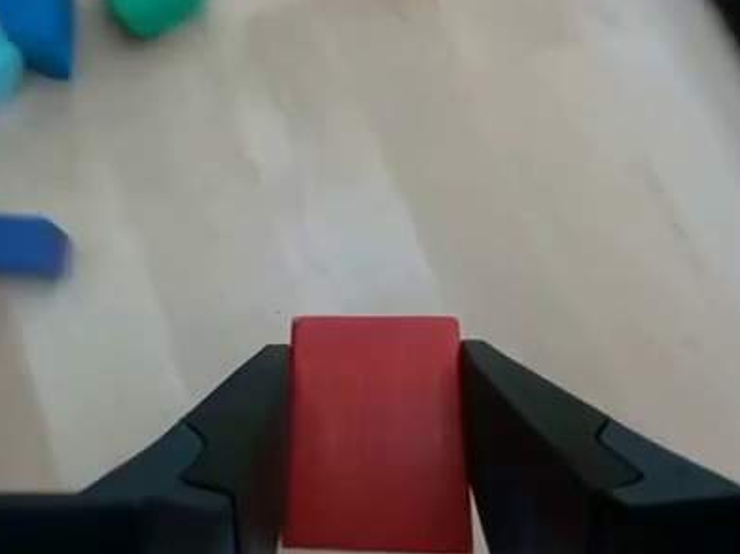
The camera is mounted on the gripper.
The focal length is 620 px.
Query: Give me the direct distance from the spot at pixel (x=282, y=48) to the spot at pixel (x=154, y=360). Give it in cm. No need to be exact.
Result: 13 cm
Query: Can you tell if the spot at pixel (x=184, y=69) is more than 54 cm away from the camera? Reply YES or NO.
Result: NO
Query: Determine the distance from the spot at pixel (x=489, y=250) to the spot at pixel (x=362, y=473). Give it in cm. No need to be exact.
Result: 14 cm
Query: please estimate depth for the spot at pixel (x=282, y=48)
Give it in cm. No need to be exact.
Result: 23 cm
